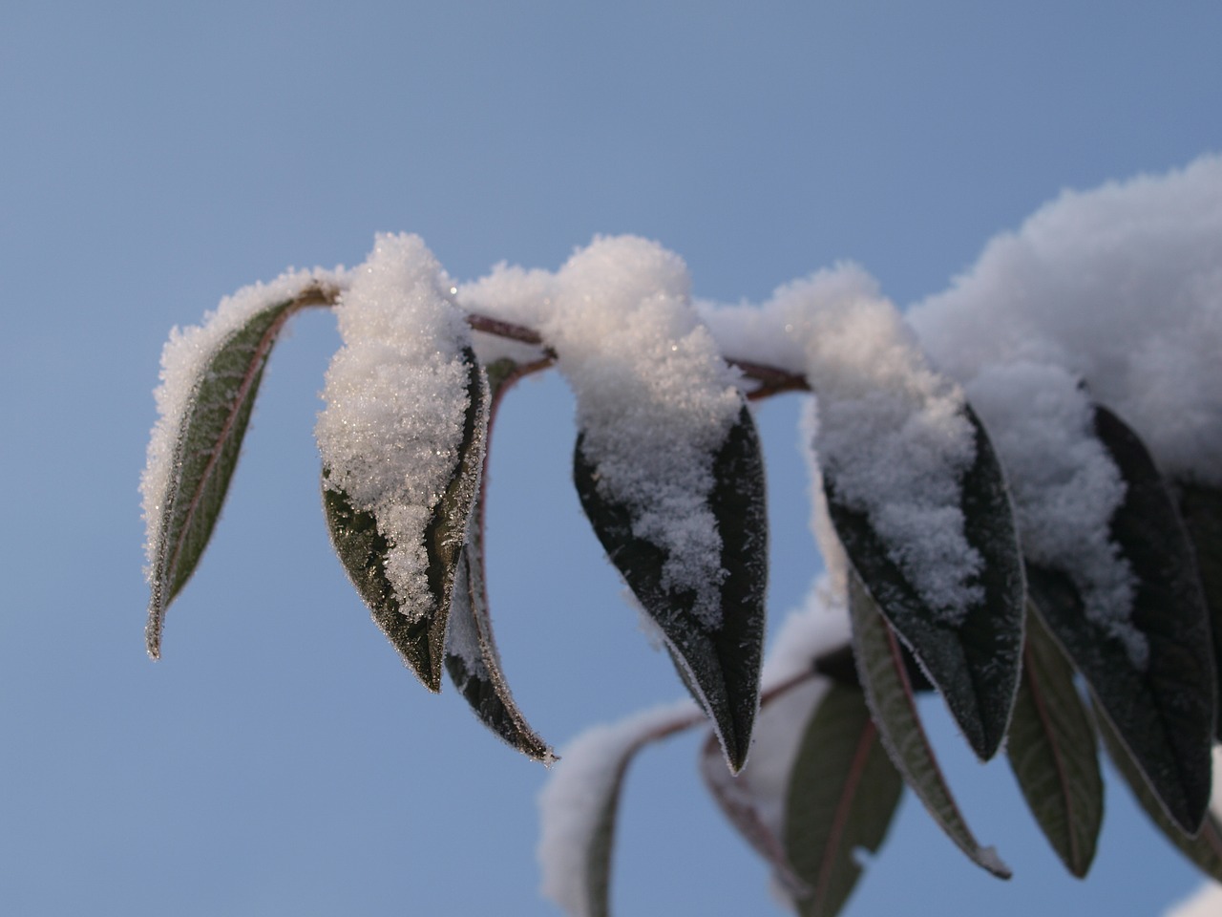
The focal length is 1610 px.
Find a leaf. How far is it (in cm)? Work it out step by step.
Pixel: (1168, 628)
Endpoints: (1108, 411), (1186, 829)
Apparent span = √((1186 − 1108)² + (829 − 411)²) = 425 px
True span ≈ 5.3 cm
Distance = focal length × true span / apparent span = 1610 × 5.3 / 425 = 20.1 cm
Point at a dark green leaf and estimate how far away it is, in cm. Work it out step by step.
Pixel: (210, 450)
Endpoints: (148, 649), (313, 285)
Apparent span = √((313 − 148)² + (649 − 285)²) = 400 px
True span ≈ 4.3 cm
Distance = focal length × true span / apparent span = 1610 × 4.3 / 400 = 17.3 cm
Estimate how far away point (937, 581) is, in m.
0.183
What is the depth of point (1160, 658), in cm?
20.1
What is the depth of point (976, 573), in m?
0.184
